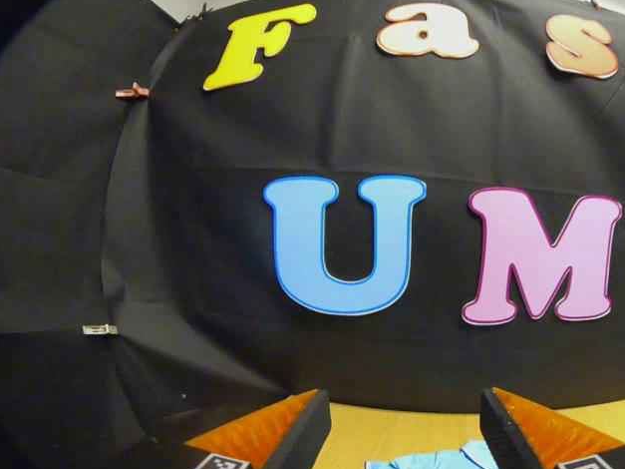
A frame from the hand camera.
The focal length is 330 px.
**Which would the camera see as farther away: the spot at pixel (483, 456) or the spot at pixel (548, 114)?
a) the spot at pixel (548, 114)
b) the spot at pixel (483, 456)**
a) the spot at pixel (548, 114)

**I'm trying to tell which is farther from the camera, the spot at pixel (366, 270) or the spot at pixel (148, 159).
a) the spot at pixel (148, 159)
b) the spot at pixel (366, 270)**
a) the spot at pixel (148, 159)

**Looking at this photo, what's the depth of the spot at pixel (377, 345)?
a) 65.0 centimeters
b) 31.8 centimeters**
a) 65.0 centimeters

**Depth of the spot at pixel (393, 446) from the viewer?
a) 26.6 centimeters
b) 196.6 centimeters
c) 100.9 centimeters
d) 51.8 centimeters**
d) 51.8 centimeters

**What's the z-distance of the spot at pixel (239, 321) from the camera?
a) 24.6 centimeters
b) 43.0 centimeters
c) 75.2 centimeters**
c) 75.2 centimeters

